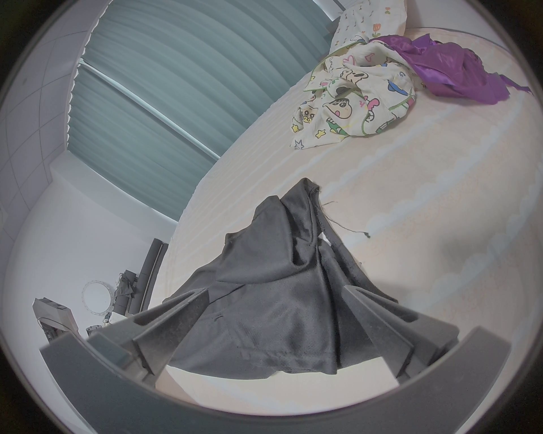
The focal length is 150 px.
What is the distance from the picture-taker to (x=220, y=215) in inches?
17.20

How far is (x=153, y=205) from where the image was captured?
2.041m

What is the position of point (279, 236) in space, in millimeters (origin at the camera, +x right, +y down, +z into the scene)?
(10, 24, 181)

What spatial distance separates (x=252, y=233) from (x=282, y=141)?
300 mm

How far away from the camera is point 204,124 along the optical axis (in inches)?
50.74

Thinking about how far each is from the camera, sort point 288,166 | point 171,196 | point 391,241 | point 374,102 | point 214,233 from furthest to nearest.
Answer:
point 171,196 → point 214,233 → point 288,166 → point 374,102 → point 391,241

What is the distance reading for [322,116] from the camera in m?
0.214

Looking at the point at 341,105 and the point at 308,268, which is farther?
the point at 341,105

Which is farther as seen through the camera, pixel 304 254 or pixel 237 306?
pixel 237 306

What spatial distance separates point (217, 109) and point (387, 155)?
159.3 centimetres

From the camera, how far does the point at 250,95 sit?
1.126 meters

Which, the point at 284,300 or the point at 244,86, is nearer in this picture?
the point at 284,300

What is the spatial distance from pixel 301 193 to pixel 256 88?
1.468 meters

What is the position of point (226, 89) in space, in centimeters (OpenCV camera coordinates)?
(-41.3, -118.8, 105.9)

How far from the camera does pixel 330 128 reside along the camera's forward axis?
21.9 cm

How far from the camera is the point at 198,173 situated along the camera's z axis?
5.644 ft

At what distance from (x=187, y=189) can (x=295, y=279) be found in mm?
2178

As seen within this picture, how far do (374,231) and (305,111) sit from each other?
261 mm

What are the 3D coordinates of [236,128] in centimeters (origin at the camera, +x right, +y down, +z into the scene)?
(-36.5, -92.0, 136.1)

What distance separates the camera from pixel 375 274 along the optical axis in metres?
0.102

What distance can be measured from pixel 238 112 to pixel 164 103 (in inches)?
31.69

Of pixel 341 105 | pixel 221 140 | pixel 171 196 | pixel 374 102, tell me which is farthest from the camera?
pixel 171 196

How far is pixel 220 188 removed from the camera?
2.035 ft
